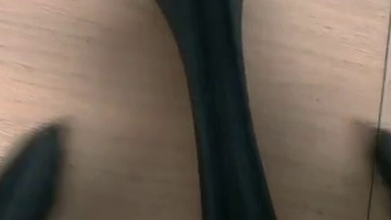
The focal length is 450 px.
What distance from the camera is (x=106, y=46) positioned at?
6.06 inches

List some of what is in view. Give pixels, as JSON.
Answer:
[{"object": "black utensil handle", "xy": [210, 42]}]

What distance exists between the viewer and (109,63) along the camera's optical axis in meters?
0.152

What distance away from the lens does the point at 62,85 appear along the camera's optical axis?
15.0 cm

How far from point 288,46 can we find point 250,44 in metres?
0.013

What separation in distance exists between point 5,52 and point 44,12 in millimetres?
19

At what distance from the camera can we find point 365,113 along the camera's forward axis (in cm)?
14.6

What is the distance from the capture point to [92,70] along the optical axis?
0.497ft

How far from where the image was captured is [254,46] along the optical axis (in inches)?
6.09

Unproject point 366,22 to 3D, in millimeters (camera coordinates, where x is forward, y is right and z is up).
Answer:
(158, 59, 30)

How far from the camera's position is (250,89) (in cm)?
14.9

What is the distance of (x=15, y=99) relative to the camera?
0.489ft

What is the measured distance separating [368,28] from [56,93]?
109mm

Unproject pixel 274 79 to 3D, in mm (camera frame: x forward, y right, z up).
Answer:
(151, 26, 10)
